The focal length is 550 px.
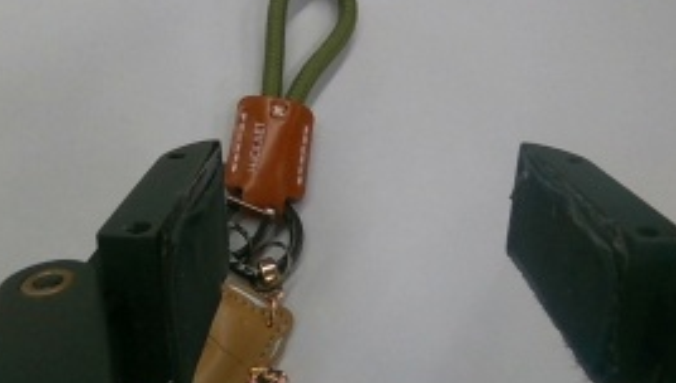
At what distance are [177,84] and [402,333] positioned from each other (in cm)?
11.2

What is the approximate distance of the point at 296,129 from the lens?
17.7cm

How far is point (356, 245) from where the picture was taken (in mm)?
179

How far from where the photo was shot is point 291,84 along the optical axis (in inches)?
7.76

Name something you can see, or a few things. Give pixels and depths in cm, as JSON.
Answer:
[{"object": "keychain", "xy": [273, 147], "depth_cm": 17.2}]

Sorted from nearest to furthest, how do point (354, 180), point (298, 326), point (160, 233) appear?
point (160, 233) → point (298, 326) → point (354, 180)

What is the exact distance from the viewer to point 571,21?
239mm

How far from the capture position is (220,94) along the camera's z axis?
0.622 feet

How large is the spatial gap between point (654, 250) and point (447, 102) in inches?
5.53

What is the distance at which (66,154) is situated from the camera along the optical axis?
17.0cm

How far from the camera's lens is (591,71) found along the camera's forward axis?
0.23 meters

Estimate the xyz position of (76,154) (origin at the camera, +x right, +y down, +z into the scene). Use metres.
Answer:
(-0.082, -0.011, 0.171)

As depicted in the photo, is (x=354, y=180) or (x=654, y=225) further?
(x=354, y=180)

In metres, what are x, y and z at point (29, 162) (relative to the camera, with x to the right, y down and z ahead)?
(-0.095, -0.009, 0.167)

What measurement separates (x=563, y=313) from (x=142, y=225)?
0.07 metres

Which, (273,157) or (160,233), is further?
(273,157)

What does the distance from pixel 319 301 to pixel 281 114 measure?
0.06 meters

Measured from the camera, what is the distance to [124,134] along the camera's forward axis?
17.6 centimetres
